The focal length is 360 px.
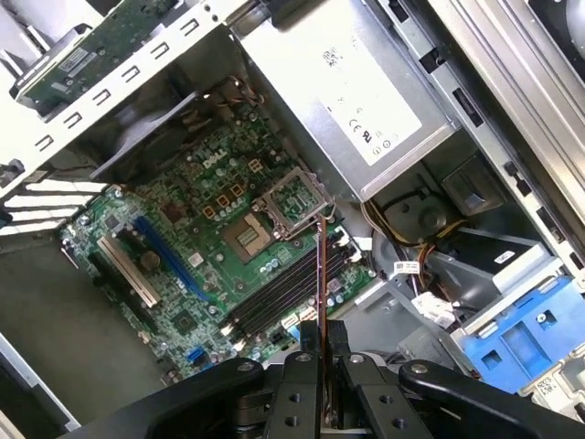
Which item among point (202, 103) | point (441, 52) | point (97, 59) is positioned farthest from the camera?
point (97, 59)

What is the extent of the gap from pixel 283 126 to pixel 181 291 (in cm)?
20.0

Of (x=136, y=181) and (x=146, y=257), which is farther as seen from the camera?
(x=146, y=257)

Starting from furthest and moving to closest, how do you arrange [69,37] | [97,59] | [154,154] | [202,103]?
[97,59] > [69,37] > [154,154] > [202,103]

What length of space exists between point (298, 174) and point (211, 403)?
270mm

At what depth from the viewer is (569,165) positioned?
38.5cm

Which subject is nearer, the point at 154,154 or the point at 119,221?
the point at 154,154

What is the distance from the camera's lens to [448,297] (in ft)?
1.279

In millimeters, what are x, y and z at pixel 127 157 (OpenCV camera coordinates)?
(-111, -44, 240)

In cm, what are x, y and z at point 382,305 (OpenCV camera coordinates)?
(9.9, 9.2, 40.0)

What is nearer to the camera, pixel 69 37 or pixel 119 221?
pixel 69 37

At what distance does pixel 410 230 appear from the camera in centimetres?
38.7

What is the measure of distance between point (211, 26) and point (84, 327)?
283 millimetres

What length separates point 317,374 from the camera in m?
0.112

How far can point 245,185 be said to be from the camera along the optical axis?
372 mm

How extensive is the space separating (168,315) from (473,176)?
31.8 centimetres

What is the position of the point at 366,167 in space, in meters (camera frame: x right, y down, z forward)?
(0.047, -0.036, 0.231)

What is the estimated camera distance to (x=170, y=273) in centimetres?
37.8

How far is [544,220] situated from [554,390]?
116mm

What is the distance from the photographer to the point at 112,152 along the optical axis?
234 millimetres

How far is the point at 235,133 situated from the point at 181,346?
23.1 cm

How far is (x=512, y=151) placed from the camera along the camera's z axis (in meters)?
0.221

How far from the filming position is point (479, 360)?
23.1 centimetres
